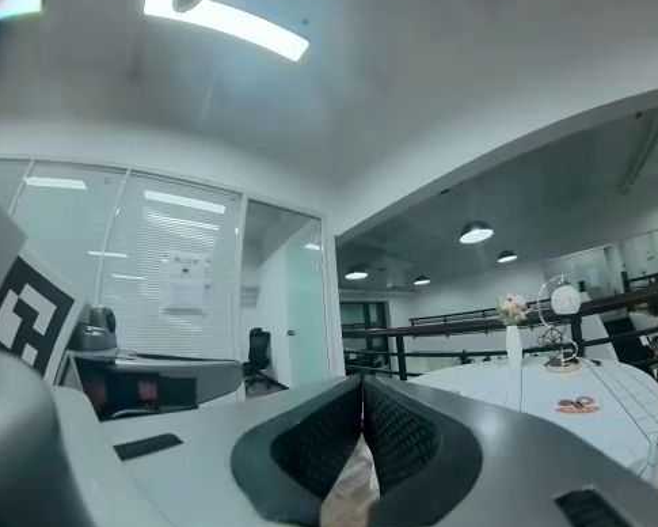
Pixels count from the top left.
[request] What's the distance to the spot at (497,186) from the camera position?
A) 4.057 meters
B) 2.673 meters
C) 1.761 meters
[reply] B) 2.673 meters
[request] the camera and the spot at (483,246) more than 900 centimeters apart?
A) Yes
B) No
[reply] B) No
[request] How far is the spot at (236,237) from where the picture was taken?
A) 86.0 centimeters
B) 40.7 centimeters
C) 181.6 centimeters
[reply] C) 181.6 centimeters
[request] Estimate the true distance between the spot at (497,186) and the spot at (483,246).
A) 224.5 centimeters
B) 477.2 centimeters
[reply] A) 224.5 centimeters
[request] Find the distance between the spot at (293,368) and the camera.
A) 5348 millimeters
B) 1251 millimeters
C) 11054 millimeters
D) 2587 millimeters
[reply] D) 2587 millimeters
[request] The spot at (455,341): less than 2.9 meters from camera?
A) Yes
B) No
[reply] B) No
